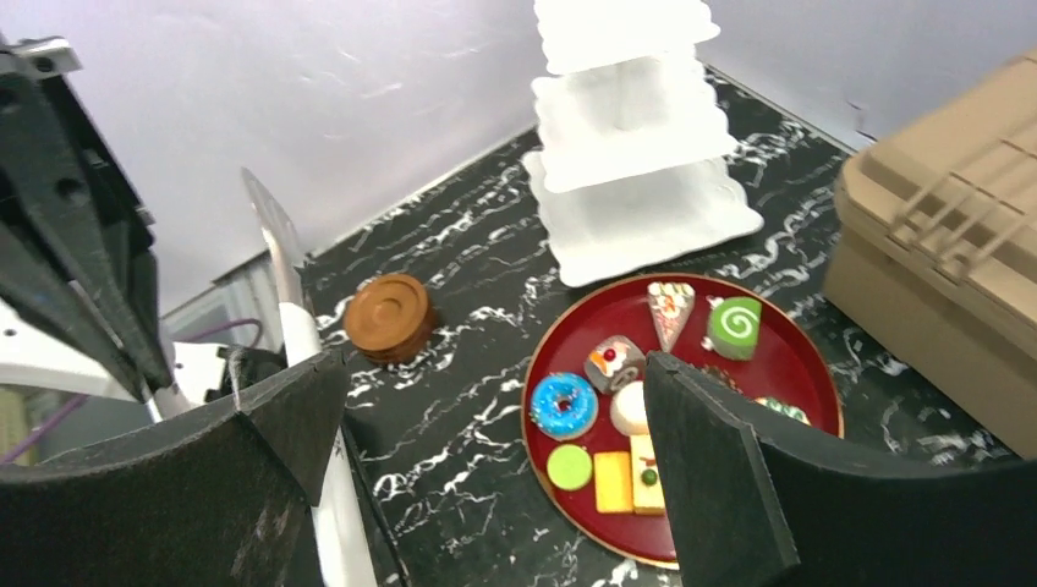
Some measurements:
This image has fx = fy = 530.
- If someone named the wrong side of the blue donut near (x=563, y=390) for the green roll near (x=733, y=330) from the camera's view, which side would a correction say: right or left?
- Right
- If you tore the picture into two strips with a vertical tear separating the green roll near (x=733, y=330) from the blue donut near (x=563, y=390), which strip would the blue donut near (x=563, y=390) be on, the left or right strip?
- Left
